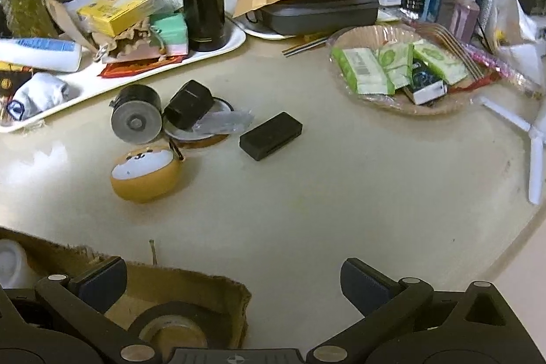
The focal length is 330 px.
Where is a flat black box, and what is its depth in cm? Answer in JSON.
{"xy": [271, 136], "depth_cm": 34.6}
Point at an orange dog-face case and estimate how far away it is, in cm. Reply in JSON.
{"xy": [146, 174], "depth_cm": 28.9}
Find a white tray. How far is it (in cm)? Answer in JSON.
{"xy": [235, 41], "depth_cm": 49.1}
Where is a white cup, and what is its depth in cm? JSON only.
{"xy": [1, 264], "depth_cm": 20.1}
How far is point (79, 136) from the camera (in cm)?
39.0
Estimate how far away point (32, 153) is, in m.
0.377
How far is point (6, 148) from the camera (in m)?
0.389
